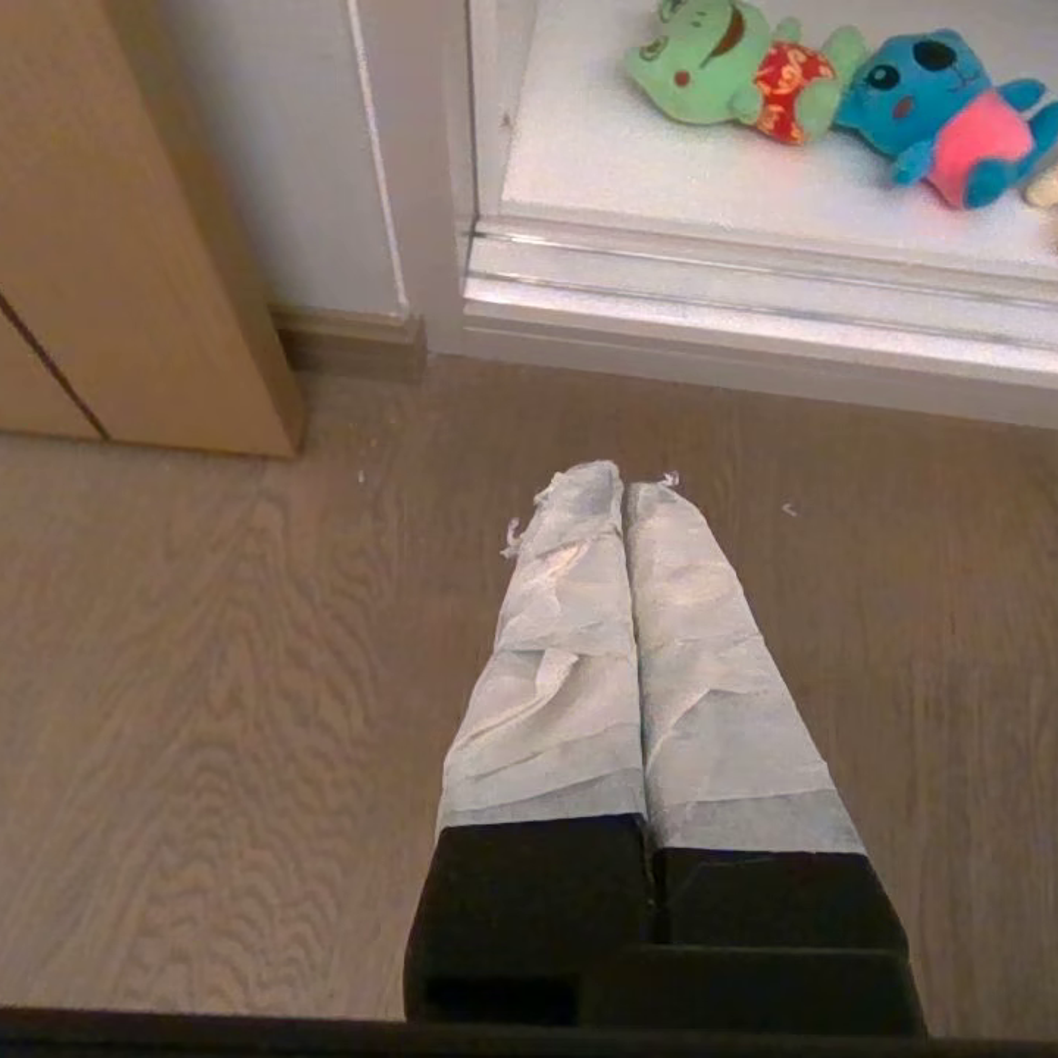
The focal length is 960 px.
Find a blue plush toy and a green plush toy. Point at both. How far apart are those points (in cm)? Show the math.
Blue plush toy: pixel (923, 105), depth: about 80.4 cm
Green plush toy: pixel (720, 71), depth: about 82.2 cm
Gap in the image plane: about 17.3 cm
Depth gap = 82.2 - 80.4 = 1.8 cm
Distance = sqrt(gap in the image plane^2 + depth gap^2) = sqrt(17.3^2 + 1.8^2) = 17.4 cm
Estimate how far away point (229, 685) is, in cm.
75.5
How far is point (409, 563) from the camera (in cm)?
80.0
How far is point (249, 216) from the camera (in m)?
0.713
